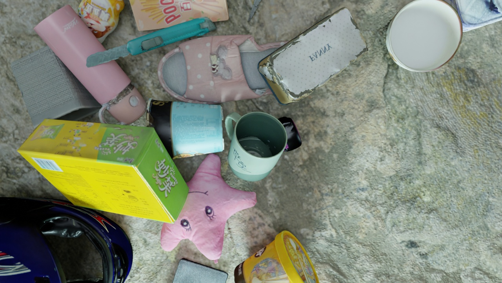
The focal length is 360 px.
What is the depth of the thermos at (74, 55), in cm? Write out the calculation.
Opposite edges: (52, 13), (132, 122)
True size across the line of sight ≈ 21.9 cm
Apparent size = √((132 - 52)² + (122 - 13)²) = 135 px
Distance from the camera = focal length · true size / apparent size = 360 · 21.9 / 135 = 58.4 cm
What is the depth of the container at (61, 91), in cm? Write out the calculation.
Opposite edges: (45, 46), (77, 120)
True size across the line of sight ≈ 13.6 cm
Apparent size = √((77 - 45)² + (120 - 46)²) = 81 px
Distance from the camera = focal length · true size / apparent size = 360 · 13.6 / 81 = 60.4 cm
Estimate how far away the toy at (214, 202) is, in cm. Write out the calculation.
Opposite edges: (220, 159), (161, 247)
True size across the line of sight ≈ 18.7 cm
Apparent size = √((220 - 161)² + (247 - 159)²) = 106 px
Distance from the camera = focal length · true size / apparent size = 360 · 18.7 / 106 = 63.5 cm
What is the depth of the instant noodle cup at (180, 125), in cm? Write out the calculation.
Opposite edges: (146, 123), (222, 123)
True size across the line of sight ≈ 12.7 cm
Apparent size = 222 - 146 = 76 px
Distance from the camera = focal length · true size / apparent size = 360 · 12.7 / 76 = 60.2 cm
